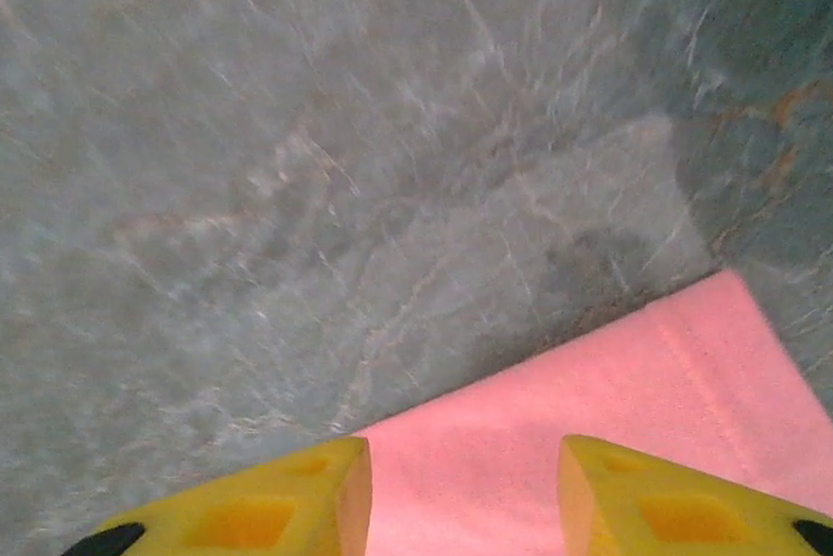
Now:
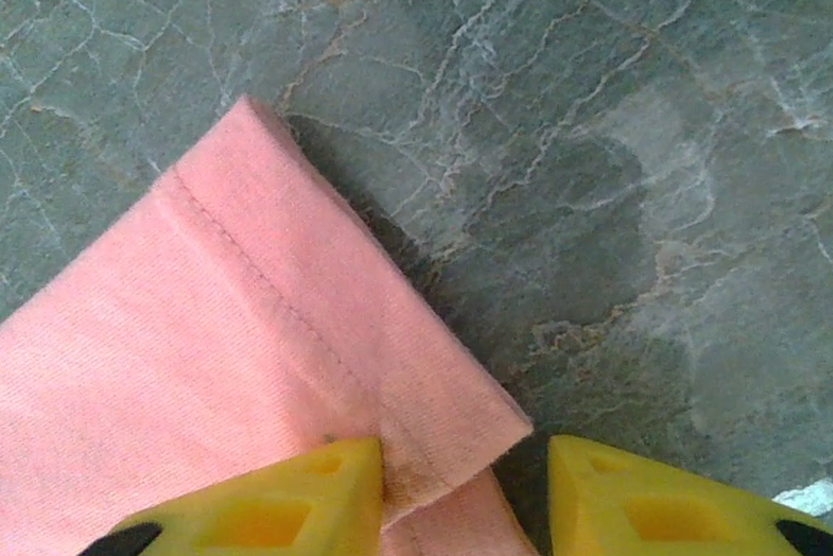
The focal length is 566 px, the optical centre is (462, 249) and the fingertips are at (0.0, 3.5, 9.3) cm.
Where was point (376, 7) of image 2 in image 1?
[797, 192]
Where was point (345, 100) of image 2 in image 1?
[764, 248]
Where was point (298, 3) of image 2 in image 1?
[739, 180]
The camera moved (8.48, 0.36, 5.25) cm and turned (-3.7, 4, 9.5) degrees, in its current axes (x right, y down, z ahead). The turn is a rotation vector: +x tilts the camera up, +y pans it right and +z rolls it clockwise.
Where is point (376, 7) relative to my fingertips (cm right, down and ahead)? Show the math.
Same point in image 1: (797, 192)
Lens distortion: small
Corrected for the turn = (797, 192) rotated by (3.7, -4, -9.5) degrees = (733, 108)
Parallax in x = 733 − 376 = 357 px
Pixels from centre = 733 − 462 = 271 px
Depth = (focal length × move right − pixels from centre × move ahead) / parallax = (566 × 8.48 − 271 × 5.25) / 357 = (4799.68 − 1422.75) / 357 = 3376.93 / 357 = 9.5 cm
Right of the camera = (x − centre x) × depth / focal length = (376 − 462) × 9.5 / 566 = -1.4 cm
Down from the camera = (y − centre y) × depth / focal length = (7 − 249) × 9.5 / 566 = -4.1 cm
From the fingertips = (right, down, depth) − fingertips = (-1.4, -4.1, 9.5) − (0.0, 3.5, 9.3) = (-1.4, -7.6, 0.2) cm
Between the fingers? no
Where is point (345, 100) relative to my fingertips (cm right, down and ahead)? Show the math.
Same point in image 1: (764, 248)
Lens distortion: small
Corrected for the turn = (764, 248) rotated by (3.7, -4, -9.5) degrees = (709, 167)
Parallax in x = 709 − 345 = 364 px
Pixels from centre = 709 − 462 = 247 px
Depth = (focal length × move right − pixels from centre × move ahead) / parallax = (566 × 8.48 − 247 × 5.25) / 364 = (4799.68 − 1296.75) / 364 = 3502.93 / 364 = 9.6 cm
Right of the camera = (x − centre x) × depth / focal length = (345 − 462) × 9.6 / 566 = -2.0 cm
Down from the camera = (y − centre y) × depth / focal length = (100 − 249) × 9.6 / 566 = -2.5 cm
From the fingertips = (right, down, depth) − fingertips = (-2.0, -2.5, 9.6) − (0.0, 3.5, 9.3) = (-2.0, -6.0, 0.3) cm
Between the fingers? no
